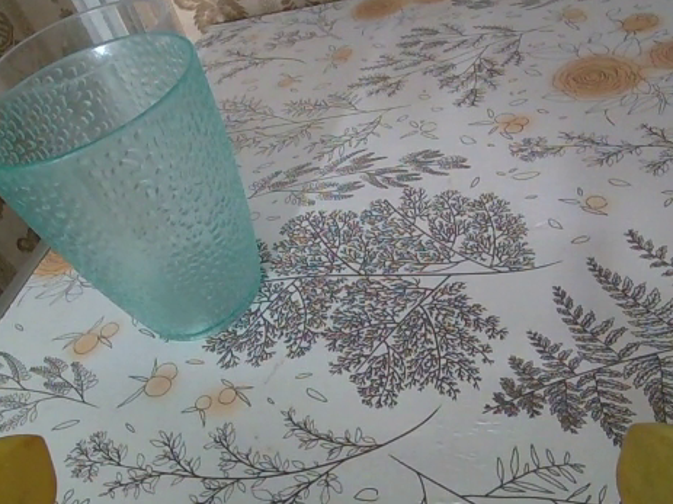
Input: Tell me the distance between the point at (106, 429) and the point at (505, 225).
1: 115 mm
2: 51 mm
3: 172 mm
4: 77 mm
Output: 3: 172 mm
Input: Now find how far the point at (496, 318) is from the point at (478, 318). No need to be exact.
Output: 6 mm.
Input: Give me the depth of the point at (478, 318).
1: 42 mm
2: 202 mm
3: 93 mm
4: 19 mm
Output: 2: 202 mm
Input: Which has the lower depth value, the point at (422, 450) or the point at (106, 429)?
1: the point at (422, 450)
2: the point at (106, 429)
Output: 1: the point at (422, 450)
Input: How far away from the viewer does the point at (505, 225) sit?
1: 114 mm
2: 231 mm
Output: 2: 231 mm
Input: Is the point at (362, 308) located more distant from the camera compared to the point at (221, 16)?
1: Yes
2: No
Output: 2: No
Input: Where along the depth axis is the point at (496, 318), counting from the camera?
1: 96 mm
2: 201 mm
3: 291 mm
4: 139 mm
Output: 2: 201 mm
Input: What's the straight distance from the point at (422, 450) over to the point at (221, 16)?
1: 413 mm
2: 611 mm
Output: 1: 413 mm
